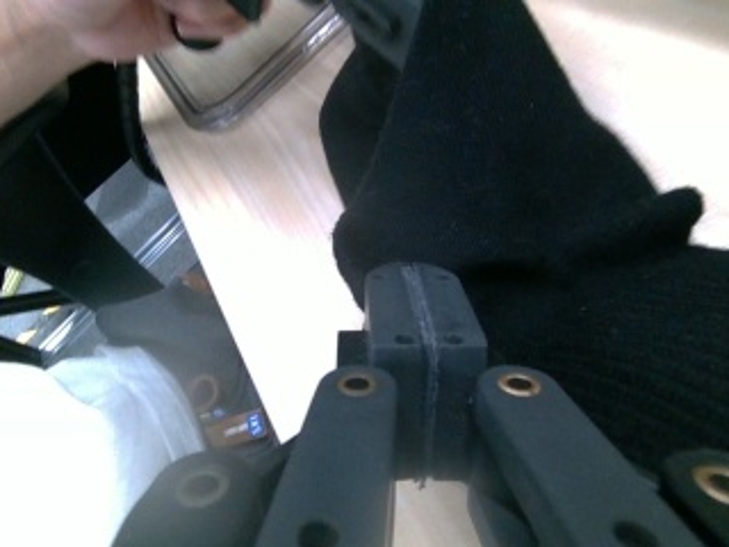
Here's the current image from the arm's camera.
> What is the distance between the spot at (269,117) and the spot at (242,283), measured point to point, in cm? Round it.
9
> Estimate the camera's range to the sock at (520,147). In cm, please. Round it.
13
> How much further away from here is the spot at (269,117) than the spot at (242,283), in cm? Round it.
4
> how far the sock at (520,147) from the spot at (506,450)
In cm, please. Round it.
9
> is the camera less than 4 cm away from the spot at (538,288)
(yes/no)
no
